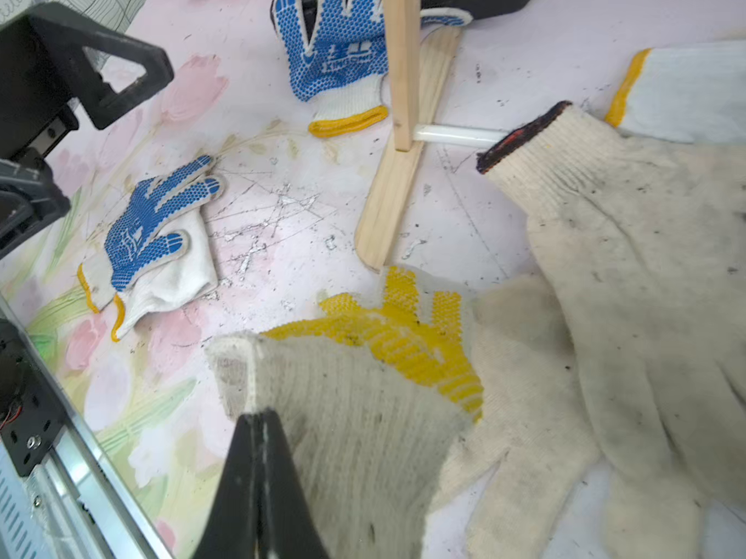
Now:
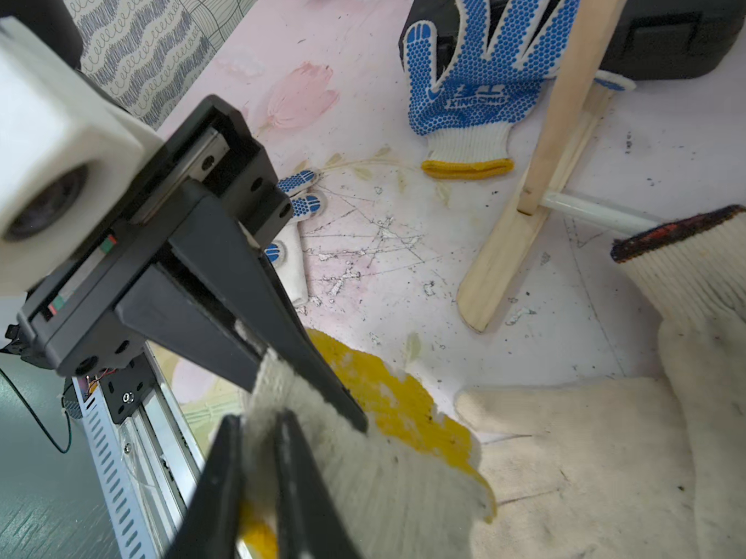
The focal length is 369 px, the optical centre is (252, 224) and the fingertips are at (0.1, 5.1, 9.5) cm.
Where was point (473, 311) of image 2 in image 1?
[371, 252]
